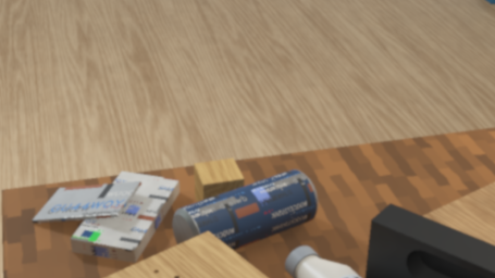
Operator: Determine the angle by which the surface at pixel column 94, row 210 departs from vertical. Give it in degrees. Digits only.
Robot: 75
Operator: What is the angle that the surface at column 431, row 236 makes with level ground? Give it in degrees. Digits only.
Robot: 0
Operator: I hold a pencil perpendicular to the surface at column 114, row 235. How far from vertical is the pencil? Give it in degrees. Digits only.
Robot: 0
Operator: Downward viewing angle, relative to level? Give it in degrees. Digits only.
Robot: 30
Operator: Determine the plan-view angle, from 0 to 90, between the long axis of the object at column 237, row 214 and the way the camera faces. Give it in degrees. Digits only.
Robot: 57
